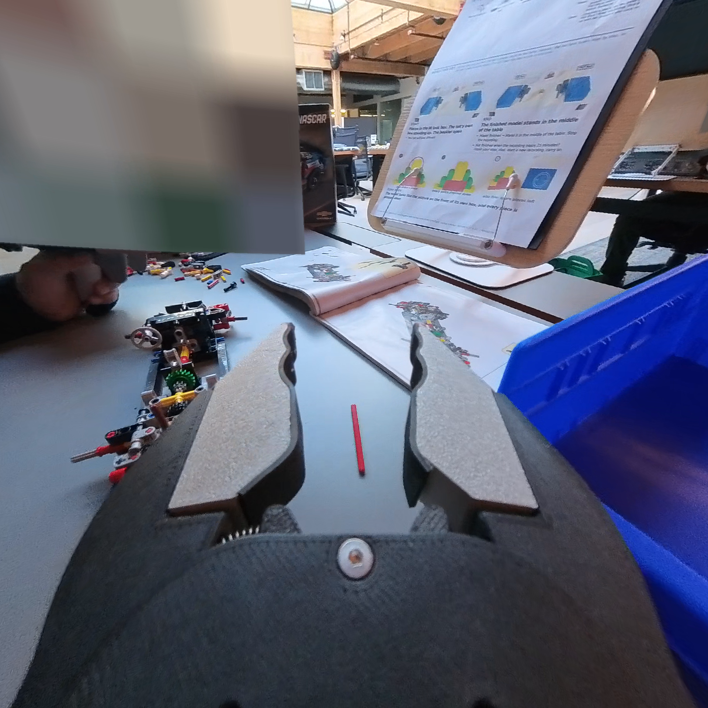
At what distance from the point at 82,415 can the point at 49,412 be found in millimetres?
33

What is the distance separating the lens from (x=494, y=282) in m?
0.455

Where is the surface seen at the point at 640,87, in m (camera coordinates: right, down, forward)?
(0.290, -0.269, 0.300)

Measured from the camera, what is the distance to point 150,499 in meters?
0.062

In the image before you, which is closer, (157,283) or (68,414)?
(68,414)

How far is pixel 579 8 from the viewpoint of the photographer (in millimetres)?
350

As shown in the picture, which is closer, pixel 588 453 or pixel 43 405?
pixel 588 453

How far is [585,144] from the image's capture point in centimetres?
32.7

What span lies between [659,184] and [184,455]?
5.345 ft

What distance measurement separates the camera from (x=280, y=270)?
50.9cm

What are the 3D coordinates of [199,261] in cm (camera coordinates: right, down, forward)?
(-29.7, -17.7, 57.1)

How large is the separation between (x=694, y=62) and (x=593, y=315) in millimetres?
1453

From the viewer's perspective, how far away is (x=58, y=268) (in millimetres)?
347

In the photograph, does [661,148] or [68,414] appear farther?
[661,148]

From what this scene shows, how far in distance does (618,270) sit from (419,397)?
228.8cm

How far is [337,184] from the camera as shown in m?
3.704

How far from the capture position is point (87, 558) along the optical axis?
5.3 centimetres

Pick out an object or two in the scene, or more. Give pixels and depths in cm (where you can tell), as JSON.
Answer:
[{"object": "dark box", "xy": [318, 165], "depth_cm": 77.5}, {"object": "thin red axle", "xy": [358, 440], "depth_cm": 22.0}, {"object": "wooden stand", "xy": [600, 172], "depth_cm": 31.8}, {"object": "blue bin", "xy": [613, 402], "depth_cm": 24.6}, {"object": "chassis", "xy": [180, 344]}]
